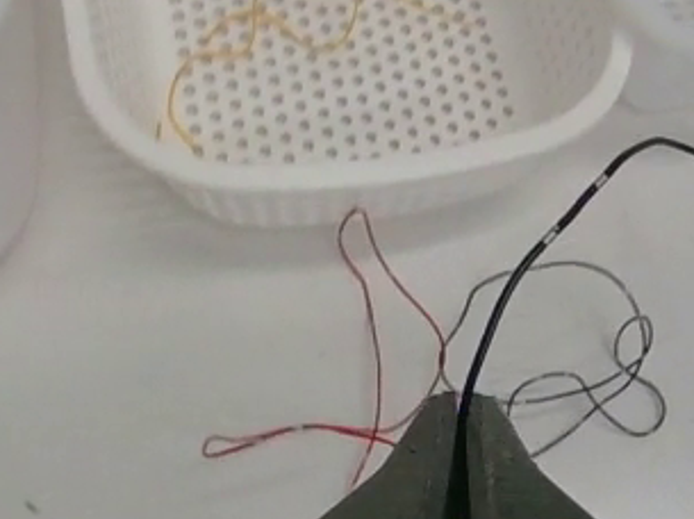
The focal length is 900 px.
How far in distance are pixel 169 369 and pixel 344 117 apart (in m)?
0.155

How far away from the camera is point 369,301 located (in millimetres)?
427

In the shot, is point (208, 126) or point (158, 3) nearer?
point (208, 126)

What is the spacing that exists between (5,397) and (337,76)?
223 millimetres

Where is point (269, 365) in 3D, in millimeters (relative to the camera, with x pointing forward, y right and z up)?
(412, -34, -48)

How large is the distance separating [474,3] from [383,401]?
0.235 meters

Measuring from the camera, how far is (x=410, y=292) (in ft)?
1.408

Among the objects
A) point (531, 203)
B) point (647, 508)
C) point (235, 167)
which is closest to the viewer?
point (235, 167)

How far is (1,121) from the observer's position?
35.5 centimetres

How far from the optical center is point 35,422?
400 mm

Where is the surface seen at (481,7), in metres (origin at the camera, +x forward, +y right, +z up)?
(0.500, 0.075, 0.140)

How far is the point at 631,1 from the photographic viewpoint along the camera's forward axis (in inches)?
15.02

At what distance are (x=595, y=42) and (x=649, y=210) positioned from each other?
98 millimetres

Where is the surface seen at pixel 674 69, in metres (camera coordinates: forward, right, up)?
(0.401, 0.151, 0.088)

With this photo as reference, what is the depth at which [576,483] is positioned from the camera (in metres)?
0.387

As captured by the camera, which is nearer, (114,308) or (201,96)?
(114,308)

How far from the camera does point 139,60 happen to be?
1.523 ft

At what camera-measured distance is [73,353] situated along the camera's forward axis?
0.414 m

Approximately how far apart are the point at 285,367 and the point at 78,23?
0.167 metres

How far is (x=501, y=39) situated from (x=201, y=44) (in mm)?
160

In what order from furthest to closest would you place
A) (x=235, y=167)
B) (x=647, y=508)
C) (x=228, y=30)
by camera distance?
(x=228, y=30) > (x=647, y=508) > (x=235, y=167)

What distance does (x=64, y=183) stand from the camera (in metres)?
0.452

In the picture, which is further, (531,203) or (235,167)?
(531,203)
